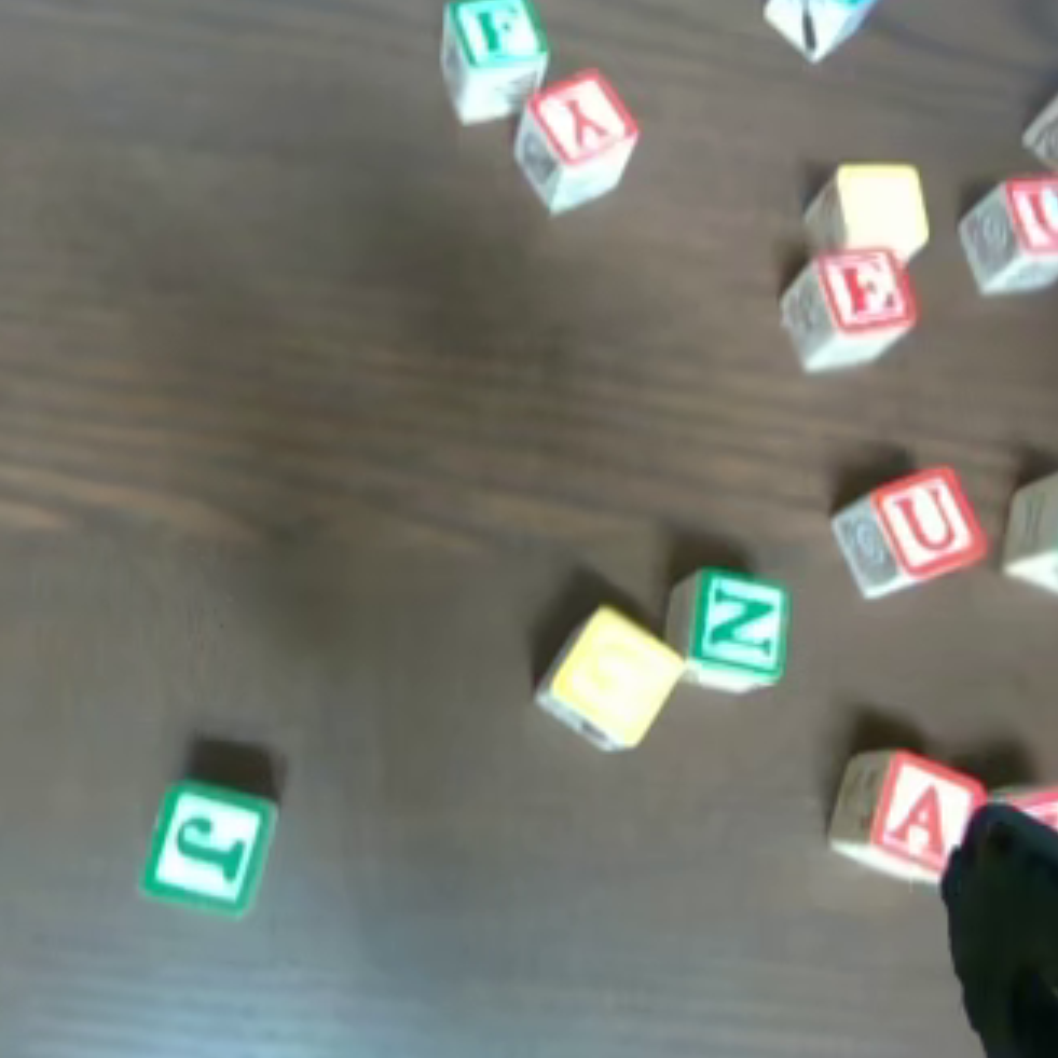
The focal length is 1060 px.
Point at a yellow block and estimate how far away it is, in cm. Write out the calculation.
Position in the image: (619, 668)
Edges: (571, 647), (660, 706)
Size in pixels = sqrt((660 - 571)**2 + (706 - 647)**2) = 107 px
Actual size ~ 3.1 cm
Distance = focal length * actual size / size in pixels = 1060 * 3.1 / 107 = 30.7 cm
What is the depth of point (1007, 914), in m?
0.084
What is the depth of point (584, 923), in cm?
31.7
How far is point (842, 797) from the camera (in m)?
0.331
